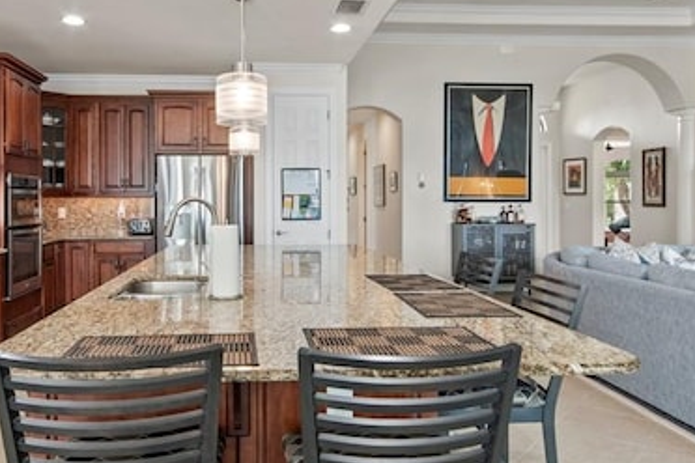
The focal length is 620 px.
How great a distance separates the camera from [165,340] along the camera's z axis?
5.12ft

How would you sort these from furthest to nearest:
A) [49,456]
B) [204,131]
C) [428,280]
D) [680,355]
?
[204,131] → [680,355] → [428,280] → [49,456]

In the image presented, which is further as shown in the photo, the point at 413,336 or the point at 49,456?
the point at 413,336

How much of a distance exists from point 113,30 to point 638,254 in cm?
435

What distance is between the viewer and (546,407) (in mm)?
2107

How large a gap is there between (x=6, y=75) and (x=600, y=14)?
5739 mm

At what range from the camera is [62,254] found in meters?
5.88

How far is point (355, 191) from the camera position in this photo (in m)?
11.3

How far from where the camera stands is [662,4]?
672 centimetres

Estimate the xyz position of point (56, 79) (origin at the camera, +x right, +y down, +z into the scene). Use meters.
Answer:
(-3.04, -1.59, 6.21)

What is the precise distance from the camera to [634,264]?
4.06 metres

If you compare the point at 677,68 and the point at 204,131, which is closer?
the point at 204,131

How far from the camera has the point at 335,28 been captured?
4.96 metres

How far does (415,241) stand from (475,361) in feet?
19.9

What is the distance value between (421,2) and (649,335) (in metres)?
4.02

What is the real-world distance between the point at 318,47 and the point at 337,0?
133cm

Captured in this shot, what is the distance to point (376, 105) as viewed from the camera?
7096mm

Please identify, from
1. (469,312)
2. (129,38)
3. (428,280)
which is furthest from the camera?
(129,38)

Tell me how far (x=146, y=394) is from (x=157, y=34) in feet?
13.3

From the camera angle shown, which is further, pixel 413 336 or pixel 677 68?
pixel 677 68

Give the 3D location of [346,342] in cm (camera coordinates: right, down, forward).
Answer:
(-1, 29, 158)

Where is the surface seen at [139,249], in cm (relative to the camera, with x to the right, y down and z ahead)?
(-210, 18, 599)

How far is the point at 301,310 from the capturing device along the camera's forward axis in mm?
2021
